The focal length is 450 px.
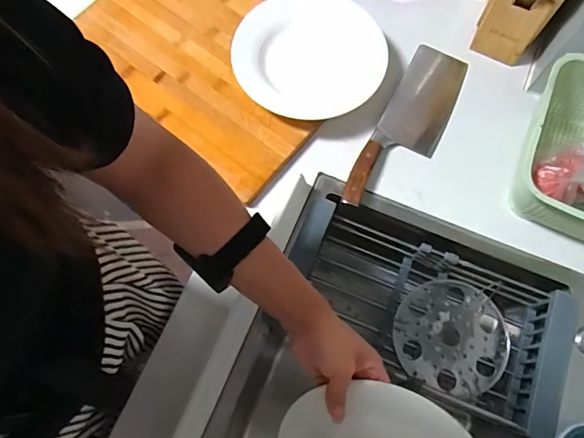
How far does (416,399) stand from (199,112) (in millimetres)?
486

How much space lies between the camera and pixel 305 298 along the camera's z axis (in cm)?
42.2

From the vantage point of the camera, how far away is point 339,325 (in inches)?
16.59

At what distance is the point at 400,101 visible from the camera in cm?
70.5

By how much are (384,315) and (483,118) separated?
0.367 metres

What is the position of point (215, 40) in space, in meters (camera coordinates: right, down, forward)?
(-0.118, -0.273, 0.696)

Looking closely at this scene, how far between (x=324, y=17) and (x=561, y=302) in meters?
0.536

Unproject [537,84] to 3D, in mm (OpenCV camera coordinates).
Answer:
(378, -207, 680)

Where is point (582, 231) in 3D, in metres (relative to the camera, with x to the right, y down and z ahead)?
(0.373, 0.016, 0.567)

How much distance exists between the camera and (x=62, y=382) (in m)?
0.384

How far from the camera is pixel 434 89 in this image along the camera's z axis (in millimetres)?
699

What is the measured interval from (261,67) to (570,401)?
63.5 centimetres

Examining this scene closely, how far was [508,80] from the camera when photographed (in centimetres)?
70.5

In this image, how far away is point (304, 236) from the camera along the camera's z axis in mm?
636

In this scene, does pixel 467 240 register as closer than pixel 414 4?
Yes

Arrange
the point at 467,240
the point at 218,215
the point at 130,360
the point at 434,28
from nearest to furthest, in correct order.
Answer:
the point at 218,215
the point at 130,360
the point at 467,240
the point at 434,28

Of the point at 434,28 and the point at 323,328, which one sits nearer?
the point at 323,328

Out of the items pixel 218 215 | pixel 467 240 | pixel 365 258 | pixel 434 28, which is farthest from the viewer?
pixel 434 28

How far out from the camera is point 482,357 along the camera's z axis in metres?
0.633

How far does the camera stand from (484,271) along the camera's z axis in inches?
24.56

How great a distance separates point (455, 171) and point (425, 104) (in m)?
0.146

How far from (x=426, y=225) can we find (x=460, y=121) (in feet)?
0.800
